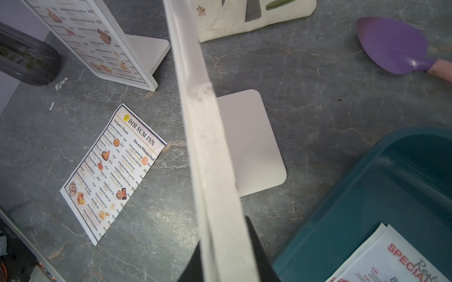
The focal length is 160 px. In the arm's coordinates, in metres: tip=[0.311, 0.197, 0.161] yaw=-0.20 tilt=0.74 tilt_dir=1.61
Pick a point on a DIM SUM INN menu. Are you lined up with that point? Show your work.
DIM SUM INN menu: pixel (106, 178)
Going straight down, the gripper lands at: (249, 199)
Error right in the picture ≈ -0.270 m
Error up in the picture ≈ 0.026 m
Picture right, in the arm's axes = (cos(yaw), sin(yaw)) = (cos(-0.20), sin(-0.20)) = (0.980, -0.199)
Picture up, in the arm's axes = (-sin(yaw), cos(yaw)) = (0.199, 0.980)
Move = error right · picture right + error up · picture up = -0.270 · (0.980, -0.199) + 0.026 · (0.199, 0.980) = (-0.259, 0.079) m
Goal = tip + move = (0.311, 0.197) + (-0.259, 0.079) = (0.052, 0.276) m
Length of the move = √((-0.259)² + 0.079²) = 0.271 m
Lined up (within 0.02 m)? 0.271 ≥ 0.02, so no
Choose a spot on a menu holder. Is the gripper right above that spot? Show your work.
Menu holder: pixel (123, 58)
Going straight down, the gripper lands at: (249, 199)
Error right in the picture ≈ -0.192 m
Error up in the picture ≈ 0.204 m
Picture right, in the arm's axes = (cos(yaw), sin(yaw)) = (cos(-0.20), sin(-0.20)) = (0.980, -0.199)
Picture up, in the arm's axes = (-sin(yaw), cos(yaw)) = (0.199, 0.980)
Move = error right · picture right + error up · picture up = -0.192 · (0.980, -0.199) + 0.204 · (0.199, 0.980) = (-0.148, 0.238) m
Goal = tip + move = (0.311, 0.197) + (-0.148, 0.238) = (0.163, 0.435) m
Length of the move = √((-0.148)² + 0.238²) = 0.280 m
Lined up (within 0.02 m)? 0.280 ≥ 0.02, so no
